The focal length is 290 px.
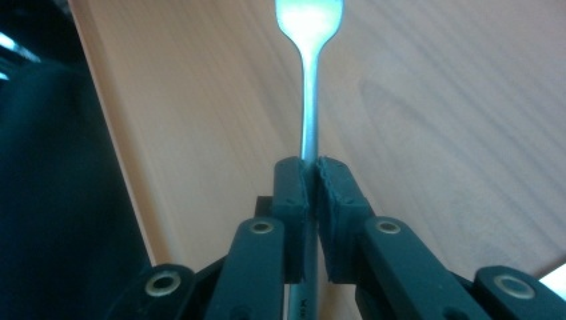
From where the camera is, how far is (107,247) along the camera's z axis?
180 mm

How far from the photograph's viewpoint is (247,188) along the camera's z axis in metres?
0.163

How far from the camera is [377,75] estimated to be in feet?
0.519

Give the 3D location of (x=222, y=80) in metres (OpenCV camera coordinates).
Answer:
(-0.038, -0.050, 0.183)

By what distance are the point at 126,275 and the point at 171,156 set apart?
7.6cm

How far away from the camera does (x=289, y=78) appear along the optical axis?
0.172 meters

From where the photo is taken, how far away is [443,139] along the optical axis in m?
0.142

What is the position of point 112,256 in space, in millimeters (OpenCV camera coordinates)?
(-105, 60, 178)

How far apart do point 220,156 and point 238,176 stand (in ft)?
0.056

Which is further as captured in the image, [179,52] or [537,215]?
[179,52]

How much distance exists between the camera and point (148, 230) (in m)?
0.168

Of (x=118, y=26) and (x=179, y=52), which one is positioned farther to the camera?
(x=118, y=26)

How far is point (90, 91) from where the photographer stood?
220 mm

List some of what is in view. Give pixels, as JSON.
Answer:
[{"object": "fork", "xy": [307, 80]}]

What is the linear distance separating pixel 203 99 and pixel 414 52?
0.126 meters

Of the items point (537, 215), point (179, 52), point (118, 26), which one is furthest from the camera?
point (118, 26)

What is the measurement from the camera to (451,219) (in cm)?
13.4

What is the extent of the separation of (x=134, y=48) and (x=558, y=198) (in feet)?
0.856
